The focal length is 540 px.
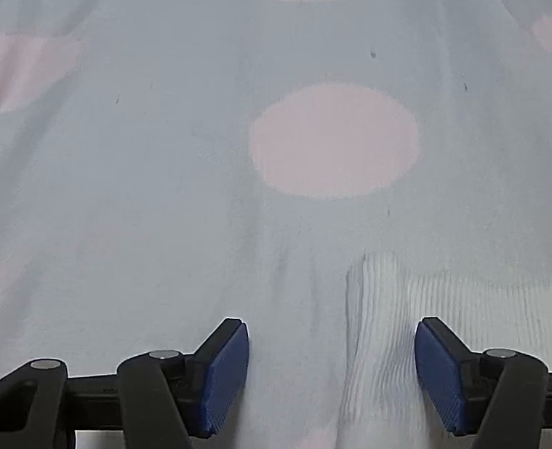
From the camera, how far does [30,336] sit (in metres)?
0.172

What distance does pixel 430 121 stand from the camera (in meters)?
0.235

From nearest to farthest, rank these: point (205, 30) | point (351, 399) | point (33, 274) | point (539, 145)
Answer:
point (351, 399)
point (33, 274)
point (539, 145)
point (205, 30)

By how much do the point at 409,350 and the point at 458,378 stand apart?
6.6 cm

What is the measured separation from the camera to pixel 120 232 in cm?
19.9

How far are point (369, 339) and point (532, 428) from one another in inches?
3.94

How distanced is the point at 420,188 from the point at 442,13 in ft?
0.474

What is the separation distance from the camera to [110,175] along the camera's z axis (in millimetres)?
216

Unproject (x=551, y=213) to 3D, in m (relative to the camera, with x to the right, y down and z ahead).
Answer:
(0.113, -0.004, 0.203)

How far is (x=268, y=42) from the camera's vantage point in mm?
272

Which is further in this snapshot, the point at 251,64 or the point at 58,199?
the point at 251,64

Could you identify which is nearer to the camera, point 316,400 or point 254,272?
point 316,400

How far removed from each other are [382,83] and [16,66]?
0.198 m

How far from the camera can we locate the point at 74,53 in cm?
27.1

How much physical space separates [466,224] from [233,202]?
9.1 centimetres

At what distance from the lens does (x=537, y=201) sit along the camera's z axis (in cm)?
20.7

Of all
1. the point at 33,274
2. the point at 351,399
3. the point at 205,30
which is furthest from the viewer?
the point at 205,30

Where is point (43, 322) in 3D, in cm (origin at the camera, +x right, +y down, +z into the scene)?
(-8.2, 3.5, 17.5)

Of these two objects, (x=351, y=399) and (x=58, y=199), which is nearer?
(x=351, y=399)

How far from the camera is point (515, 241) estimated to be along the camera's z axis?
195 mm

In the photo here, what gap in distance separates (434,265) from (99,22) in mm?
230

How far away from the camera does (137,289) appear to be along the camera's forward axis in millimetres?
184

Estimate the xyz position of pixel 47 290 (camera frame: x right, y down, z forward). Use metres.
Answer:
(-0.083, 0.024, 0.183)
